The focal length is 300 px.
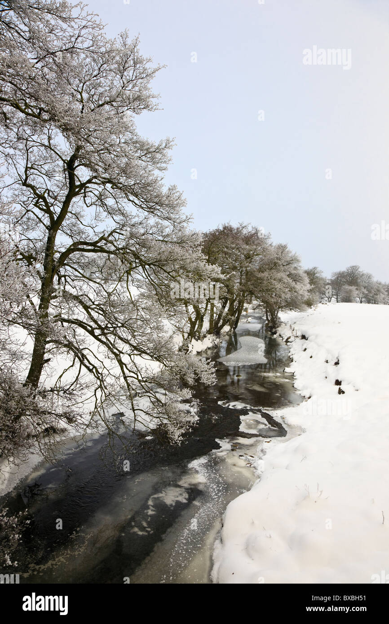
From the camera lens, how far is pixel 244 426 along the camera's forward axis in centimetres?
1005

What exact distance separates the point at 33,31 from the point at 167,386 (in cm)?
768

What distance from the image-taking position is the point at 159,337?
24.8 feet

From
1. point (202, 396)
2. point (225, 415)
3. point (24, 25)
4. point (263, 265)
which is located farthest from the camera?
point (263, 265)

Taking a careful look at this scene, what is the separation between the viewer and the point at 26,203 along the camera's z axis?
26.6 ft

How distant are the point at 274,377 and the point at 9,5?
625 inches

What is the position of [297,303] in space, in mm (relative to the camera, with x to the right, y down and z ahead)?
(11026, -893, 32250)

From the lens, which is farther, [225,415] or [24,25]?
[225,415]

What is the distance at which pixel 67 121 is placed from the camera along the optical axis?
534 centimetres

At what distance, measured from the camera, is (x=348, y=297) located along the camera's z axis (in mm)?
61438

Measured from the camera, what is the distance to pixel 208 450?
856 centimetres

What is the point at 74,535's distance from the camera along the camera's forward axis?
550 cm

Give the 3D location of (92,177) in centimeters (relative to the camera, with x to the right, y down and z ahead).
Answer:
(-250, -331, 739)

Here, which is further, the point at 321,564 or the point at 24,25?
the point at 24,25

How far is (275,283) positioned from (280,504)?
1883cm

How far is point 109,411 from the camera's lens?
11180 mm

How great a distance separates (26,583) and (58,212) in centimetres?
941

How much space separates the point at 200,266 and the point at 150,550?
6.03 metres

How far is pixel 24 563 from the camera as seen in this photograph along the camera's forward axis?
492cm

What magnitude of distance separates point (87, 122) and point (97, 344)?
15830mm

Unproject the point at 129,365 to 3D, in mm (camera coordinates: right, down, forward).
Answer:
(-3407, 2818, 15758)

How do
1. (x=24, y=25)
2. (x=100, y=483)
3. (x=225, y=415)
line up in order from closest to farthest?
(x=24, y=25), (x=100, y=483), (x=225, y=415)

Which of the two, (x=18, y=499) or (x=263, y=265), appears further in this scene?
(x=263, y=265)
